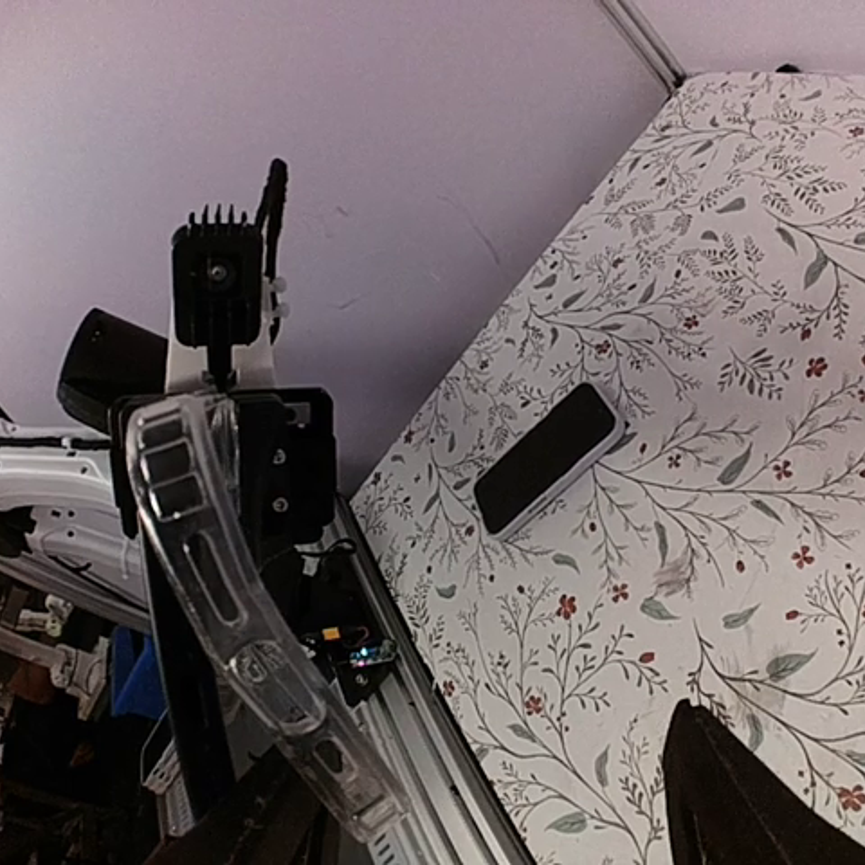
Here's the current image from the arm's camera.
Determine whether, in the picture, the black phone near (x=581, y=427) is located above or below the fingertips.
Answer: Above
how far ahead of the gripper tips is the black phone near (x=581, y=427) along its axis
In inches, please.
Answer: 16 inches
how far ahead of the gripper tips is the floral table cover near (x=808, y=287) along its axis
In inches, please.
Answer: 14 inches
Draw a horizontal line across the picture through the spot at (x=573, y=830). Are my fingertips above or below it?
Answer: Above
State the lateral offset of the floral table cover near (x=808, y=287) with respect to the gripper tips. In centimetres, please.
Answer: 24 centimetres to the right
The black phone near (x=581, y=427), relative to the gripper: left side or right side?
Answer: Right
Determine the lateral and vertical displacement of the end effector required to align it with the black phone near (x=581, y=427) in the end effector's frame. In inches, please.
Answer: 3 inches to the right; 5 inches down
